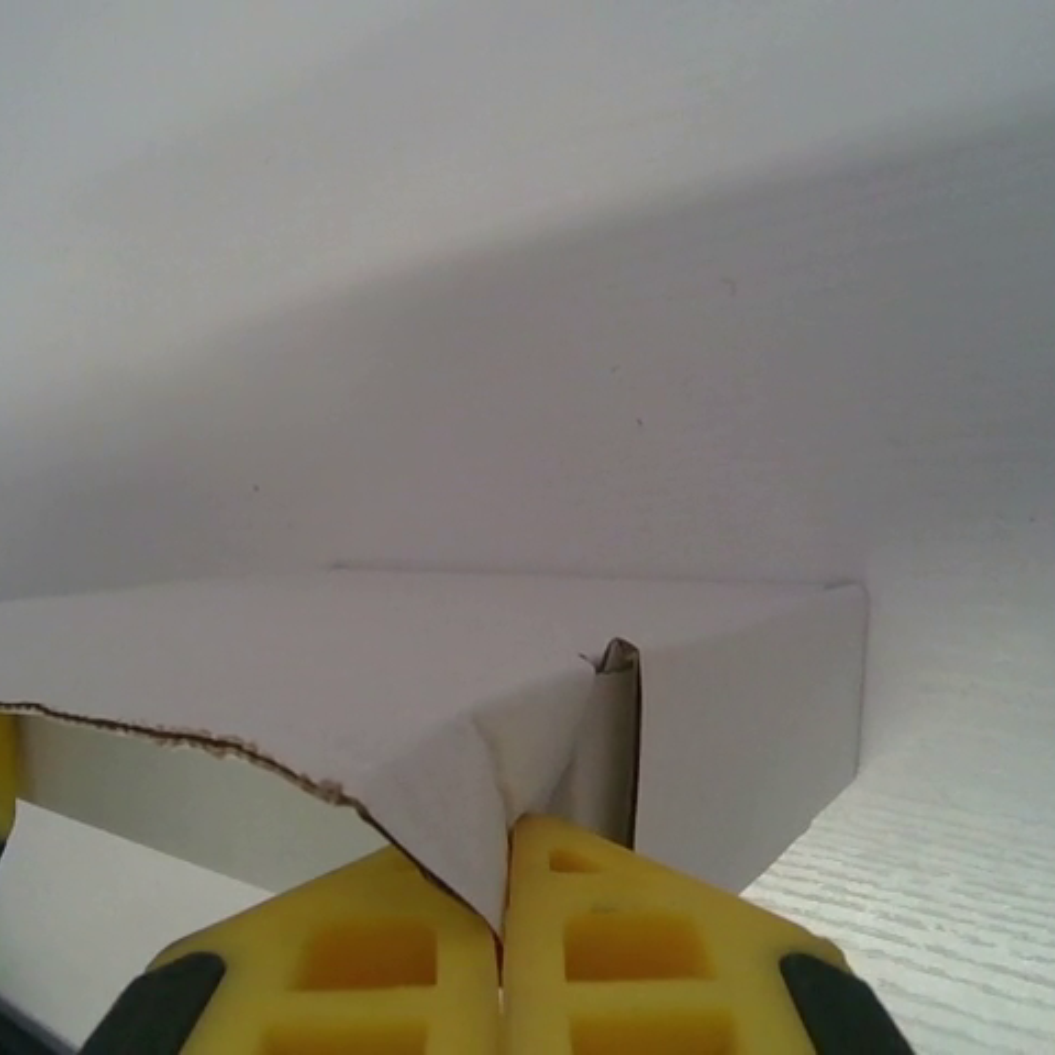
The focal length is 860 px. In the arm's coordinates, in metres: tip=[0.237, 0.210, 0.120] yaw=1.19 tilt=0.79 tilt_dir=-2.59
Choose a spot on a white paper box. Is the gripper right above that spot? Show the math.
White paper box: at (449, 684)
Where the gripper would land: (586, 811)
Gap right in the image ≈ -0.003 m
Gap up in the image ≈ 0.018 m
Image right, in the arm's axes = (cos(yaw), sin(yaw)) = (cos(1.19), sin(1.19)) = (0.372, 0.928)
Image up, in the arm's axes = (-sin(yaw), cos(yaw)) = (-0.928, 0.372)
Move = gap right × image right + gap up × image up = -0.003 × (0.372, 0.928) + 0.018 × (-0.928, 0.372) = (-0.018, 0.004) m
Goal = tip + move = (0.237, 0.210) + (-0.018, 0.004) = (0.219, 0.214) m
Distance to move = √((-0.018)² + 0.004²) = 0.018 m
Lined up (within 0.02 m)? 0.018 < 0.02, so yes
